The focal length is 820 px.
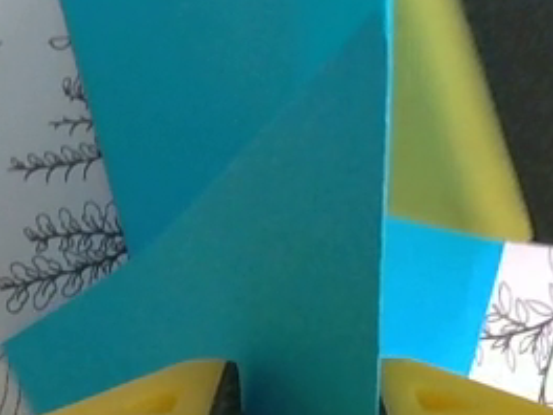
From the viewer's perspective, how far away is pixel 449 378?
0.282ft

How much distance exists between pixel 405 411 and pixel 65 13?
98 mm

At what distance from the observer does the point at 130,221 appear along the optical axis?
13.9 centimetres

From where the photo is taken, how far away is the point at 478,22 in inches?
3.08

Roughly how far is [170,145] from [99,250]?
2.1 cm

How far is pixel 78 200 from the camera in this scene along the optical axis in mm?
139

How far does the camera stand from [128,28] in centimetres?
13.6

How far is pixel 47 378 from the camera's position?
4.92 inches

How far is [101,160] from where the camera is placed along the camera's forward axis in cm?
14.2

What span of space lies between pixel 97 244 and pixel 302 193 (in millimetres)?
63

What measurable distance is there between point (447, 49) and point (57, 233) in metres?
0.080

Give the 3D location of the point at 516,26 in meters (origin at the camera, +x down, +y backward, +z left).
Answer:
(-0.017, -0.077, -0.023)

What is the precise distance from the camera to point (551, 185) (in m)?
0.079

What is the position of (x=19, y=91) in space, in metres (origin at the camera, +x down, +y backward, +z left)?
(-0.020, -0.138, 0.044)

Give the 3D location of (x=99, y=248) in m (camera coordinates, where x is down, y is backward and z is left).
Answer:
(0.006, -0.138, 0.030)

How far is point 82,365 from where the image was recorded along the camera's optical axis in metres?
0.121
